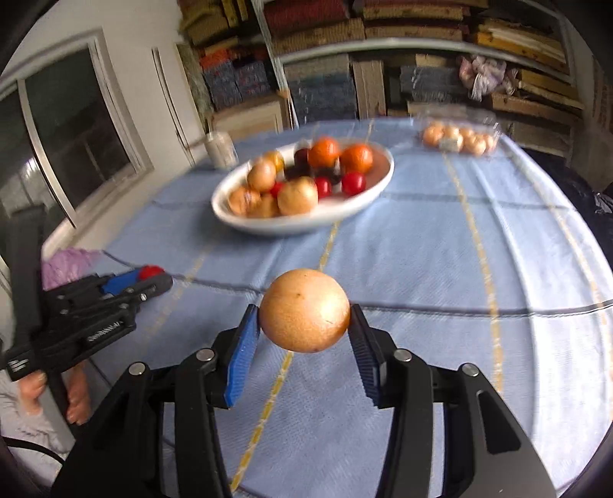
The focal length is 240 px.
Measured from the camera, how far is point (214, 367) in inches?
2.81

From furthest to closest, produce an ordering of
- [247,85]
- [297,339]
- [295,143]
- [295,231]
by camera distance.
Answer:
1. [247,85]
2. [295,143]
3. [295,231]
4. [297,339]

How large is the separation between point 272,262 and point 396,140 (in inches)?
14.61

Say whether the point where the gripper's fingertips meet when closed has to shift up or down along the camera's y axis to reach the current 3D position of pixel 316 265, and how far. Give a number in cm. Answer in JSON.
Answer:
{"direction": "up", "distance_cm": 2.4}

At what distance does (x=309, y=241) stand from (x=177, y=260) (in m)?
0.18

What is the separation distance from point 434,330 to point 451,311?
0.02 metres

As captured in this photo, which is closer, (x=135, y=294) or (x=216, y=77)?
(x=135, y=294)

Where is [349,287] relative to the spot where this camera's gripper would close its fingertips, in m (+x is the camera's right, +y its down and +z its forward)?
(0.038, -0.007, 0.065)

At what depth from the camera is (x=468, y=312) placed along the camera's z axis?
145 mm

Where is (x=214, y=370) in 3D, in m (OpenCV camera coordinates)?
(-0.031, 0.041, 0.071)

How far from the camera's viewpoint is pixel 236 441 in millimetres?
117

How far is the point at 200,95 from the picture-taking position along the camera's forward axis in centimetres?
132.9

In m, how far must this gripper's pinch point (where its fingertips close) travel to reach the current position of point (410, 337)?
0.08

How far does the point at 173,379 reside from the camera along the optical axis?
0.07 metres

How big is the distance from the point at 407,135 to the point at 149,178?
4.617 feet

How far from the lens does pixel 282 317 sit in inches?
4.25

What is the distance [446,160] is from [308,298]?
36.2cm

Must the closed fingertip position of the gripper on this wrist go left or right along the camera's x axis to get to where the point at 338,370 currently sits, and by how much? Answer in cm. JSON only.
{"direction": "right", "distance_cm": 2.3}

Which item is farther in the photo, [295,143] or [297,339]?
[295,143]

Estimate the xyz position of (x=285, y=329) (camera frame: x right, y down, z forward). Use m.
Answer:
(-0.008, 0.036, 0.107)

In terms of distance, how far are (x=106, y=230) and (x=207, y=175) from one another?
952mm

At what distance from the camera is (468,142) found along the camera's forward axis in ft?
1.03

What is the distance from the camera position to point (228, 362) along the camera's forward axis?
72 mm

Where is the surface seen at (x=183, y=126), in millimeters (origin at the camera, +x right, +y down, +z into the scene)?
(-825, -870, 1312)

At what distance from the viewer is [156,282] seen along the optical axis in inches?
7.10

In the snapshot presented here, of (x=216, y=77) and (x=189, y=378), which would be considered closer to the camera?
(x=189, y=378)

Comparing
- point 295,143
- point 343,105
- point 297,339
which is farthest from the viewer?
point 343,105
